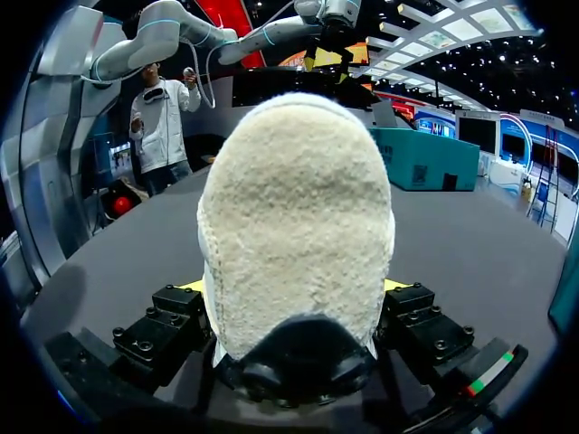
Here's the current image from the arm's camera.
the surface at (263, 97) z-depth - 90.8 inches
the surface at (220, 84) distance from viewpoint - 83.7 inches
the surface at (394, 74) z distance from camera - 166.5 inches
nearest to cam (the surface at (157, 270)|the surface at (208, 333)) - The surface at (208, 333)
